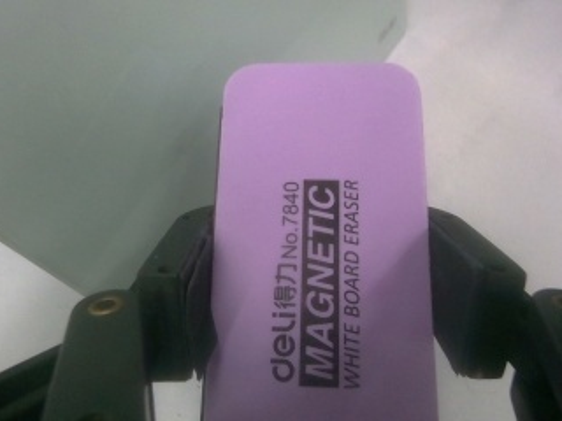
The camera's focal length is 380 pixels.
Could you figure out which of the spot at (157, 134) and the spot at (72, 62) is farther away? Answer: The spot at (157, 134)
Checking: how far is the spot at (72, 62) from the purple magnetic whiteboard eraser at (322, 255) (cm)? No need to be exact. Don't use digits. Answer: Seven centimetres
Depth reading at the purple magnetic whiteboard eraser at (322, 255) (cm)? No need to be exact. Don't use digits. Answer: Eight centimetres
Estimate the real-world distance between the spot at (185, 207) and the spot at (62, 134). I need it in cm. No need to be exact. Don't use digits. Answer: Five centimetres
Distance between the spot at (461, 323) and the spot at (157, 134) please
I need it in cm. No need to be exact. Don't use digits. Answer: Nine centimetres
